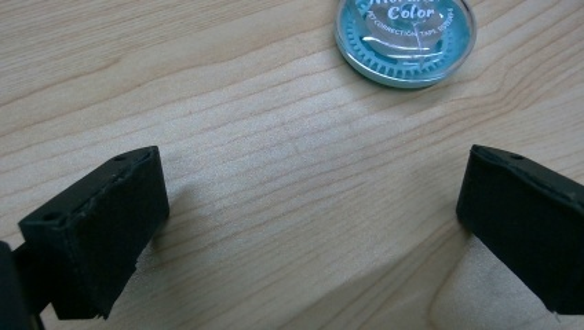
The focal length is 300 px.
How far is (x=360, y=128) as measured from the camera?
0.11m

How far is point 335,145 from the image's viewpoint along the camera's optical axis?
0.10m

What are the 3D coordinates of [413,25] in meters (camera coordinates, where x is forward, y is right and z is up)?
(0.106, 0.043, 0.050)

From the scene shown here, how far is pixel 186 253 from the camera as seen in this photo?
90 mm

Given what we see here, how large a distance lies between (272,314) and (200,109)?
0.07 meters

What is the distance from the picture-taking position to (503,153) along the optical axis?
7.6cm

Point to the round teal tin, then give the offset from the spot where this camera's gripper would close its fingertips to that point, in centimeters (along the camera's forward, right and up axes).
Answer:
(404,37), offset (-0.2, 3.5, 4.1)

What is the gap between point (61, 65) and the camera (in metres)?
0.12

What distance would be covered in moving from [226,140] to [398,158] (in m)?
0.06

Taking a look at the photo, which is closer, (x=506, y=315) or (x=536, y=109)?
(x=506, y=315)

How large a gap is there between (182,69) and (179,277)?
0.249ft

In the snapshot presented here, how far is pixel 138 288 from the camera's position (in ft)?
0.28

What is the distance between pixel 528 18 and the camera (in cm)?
12.8

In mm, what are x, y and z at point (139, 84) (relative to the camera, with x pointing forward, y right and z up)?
(112, -58, 31)

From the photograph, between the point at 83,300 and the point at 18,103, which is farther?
the point at 18,103

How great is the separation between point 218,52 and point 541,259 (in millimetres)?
118

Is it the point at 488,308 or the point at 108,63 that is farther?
the point at 108,63

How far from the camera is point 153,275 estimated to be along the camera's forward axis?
0.286ft
